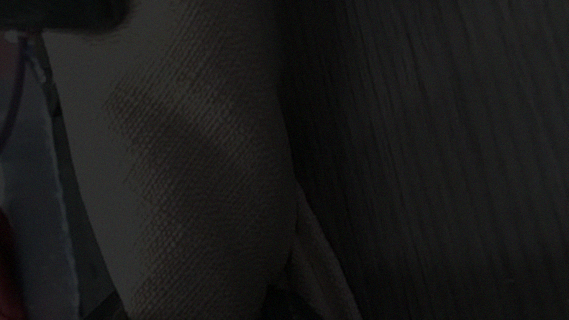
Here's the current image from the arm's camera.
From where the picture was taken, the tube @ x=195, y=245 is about 5 in away.
